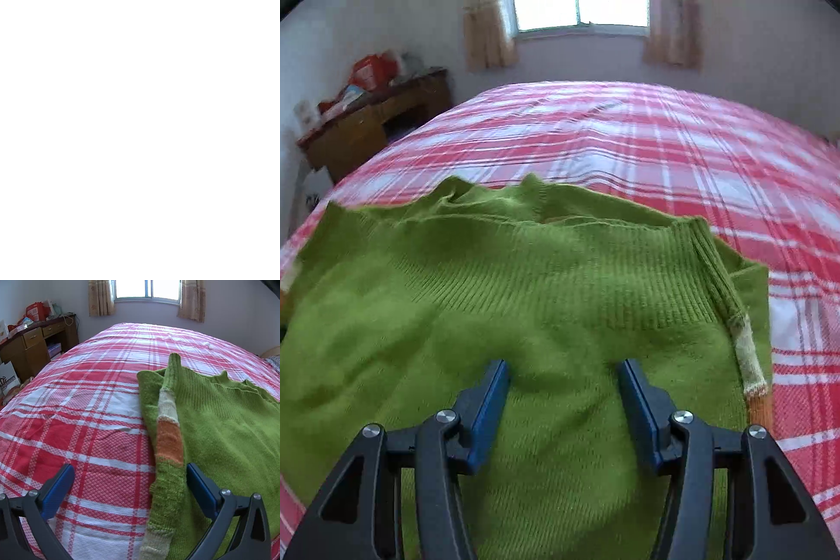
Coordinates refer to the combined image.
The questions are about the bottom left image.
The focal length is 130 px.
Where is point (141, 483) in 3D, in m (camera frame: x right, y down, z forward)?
(0.002, 0.053, 0.101)

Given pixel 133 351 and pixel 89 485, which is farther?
pixel 133 351

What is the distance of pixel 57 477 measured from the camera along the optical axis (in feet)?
0.248

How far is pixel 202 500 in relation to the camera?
7.3cm

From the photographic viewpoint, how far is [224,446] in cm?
12.0

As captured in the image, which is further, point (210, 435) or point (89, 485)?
point (210, 435)

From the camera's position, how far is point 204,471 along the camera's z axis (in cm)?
10.1

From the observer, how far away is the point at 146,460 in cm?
11.6

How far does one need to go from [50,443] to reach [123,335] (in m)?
0.528

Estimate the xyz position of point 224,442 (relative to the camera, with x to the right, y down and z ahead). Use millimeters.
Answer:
(95, 24, 123)

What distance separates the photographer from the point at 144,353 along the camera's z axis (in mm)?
307

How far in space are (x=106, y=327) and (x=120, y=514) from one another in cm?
215.3

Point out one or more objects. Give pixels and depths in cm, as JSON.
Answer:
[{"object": "red checked bed", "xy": [80, 413], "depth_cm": 14.7}]

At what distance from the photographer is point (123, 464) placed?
0.111 m

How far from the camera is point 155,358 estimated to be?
0.284m

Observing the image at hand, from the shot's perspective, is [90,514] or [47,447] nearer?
[90,514]

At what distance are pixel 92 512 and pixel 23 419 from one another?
0.524 ft

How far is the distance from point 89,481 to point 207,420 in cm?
14.5
